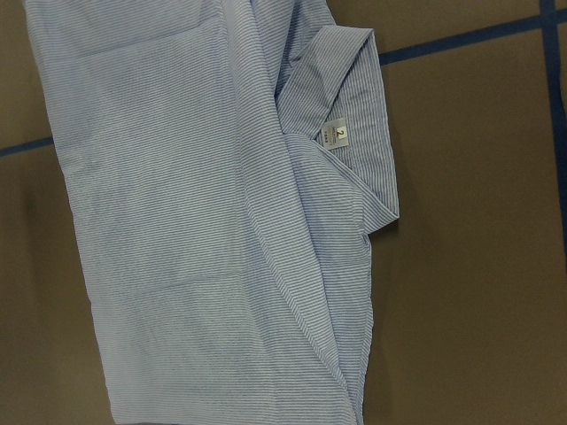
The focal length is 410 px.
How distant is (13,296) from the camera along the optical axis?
556 millimetres

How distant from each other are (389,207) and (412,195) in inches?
0.86

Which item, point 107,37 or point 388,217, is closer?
point 388,217

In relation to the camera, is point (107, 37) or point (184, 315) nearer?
point (184, 315)

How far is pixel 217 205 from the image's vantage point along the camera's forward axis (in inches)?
16.41

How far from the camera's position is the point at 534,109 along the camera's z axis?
0.313 metres

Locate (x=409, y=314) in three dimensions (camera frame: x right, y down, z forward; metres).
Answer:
(0.109, 0.090, 0.356)

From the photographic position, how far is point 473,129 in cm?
33.0

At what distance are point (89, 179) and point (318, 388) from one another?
0.347m

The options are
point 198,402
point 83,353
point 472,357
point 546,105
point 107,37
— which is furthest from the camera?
point 83,353

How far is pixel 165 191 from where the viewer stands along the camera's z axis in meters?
0.443

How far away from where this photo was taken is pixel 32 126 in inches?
20.76

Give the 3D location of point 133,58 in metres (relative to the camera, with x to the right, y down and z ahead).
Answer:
(-0.168, -0.169, 0.454)

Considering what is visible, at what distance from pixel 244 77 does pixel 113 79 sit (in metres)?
0.175

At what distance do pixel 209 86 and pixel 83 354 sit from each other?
363 millimetres

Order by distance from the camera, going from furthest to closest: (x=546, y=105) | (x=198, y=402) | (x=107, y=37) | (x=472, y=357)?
1. (x=107, y=37)
2. (x=198, y=402)
3. (x=472, y=357)
4. (x=546, y=105)

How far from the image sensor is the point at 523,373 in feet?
1.064

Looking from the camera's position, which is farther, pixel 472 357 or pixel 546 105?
pixel 472 357

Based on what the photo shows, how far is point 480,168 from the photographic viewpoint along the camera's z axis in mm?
330

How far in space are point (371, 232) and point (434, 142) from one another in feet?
0.304

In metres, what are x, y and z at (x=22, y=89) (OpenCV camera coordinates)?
(-0.342, -0.158, 0.532)

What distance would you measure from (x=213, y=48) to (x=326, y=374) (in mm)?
331

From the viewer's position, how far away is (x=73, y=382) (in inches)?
20.41
